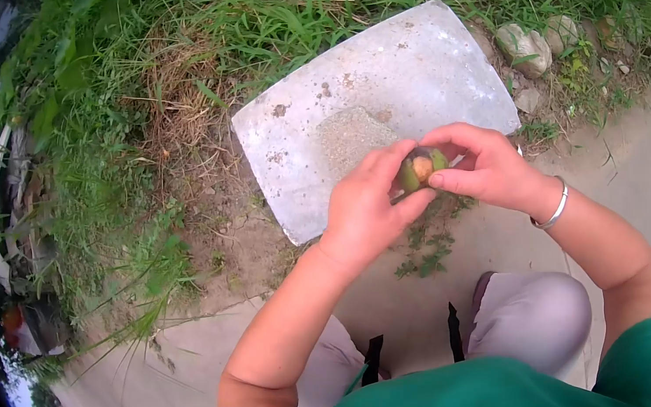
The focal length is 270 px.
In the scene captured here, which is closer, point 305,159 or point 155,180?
point 305,159

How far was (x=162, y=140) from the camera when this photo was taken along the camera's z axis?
0.722 meters

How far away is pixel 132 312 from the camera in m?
0.955

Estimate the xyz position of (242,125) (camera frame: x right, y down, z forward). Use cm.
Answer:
(-14.7, -13.3, 44.1)

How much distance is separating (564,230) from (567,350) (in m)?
0.163

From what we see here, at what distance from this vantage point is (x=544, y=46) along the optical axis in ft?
1.228

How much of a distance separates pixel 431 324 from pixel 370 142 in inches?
19.27

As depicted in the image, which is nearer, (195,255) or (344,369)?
(344,369)

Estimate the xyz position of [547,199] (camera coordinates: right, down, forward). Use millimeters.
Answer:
(198, -1, 182)

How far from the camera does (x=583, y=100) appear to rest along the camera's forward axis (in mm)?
423

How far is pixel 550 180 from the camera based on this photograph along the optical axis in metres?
0.180

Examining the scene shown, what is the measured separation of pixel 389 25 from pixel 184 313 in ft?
3.339

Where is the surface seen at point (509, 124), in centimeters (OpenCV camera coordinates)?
(27.1, -11.6, 31.9)

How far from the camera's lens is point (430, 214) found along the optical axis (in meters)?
0.548

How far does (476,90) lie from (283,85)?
1.003 ft

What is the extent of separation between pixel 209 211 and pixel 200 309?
1.133 ft

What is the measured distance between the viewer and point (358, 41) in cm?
36.8

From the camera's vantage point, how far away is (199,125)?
67.1cm

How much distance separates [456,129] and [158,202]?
0.801 m

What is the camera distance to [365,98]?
0.376m
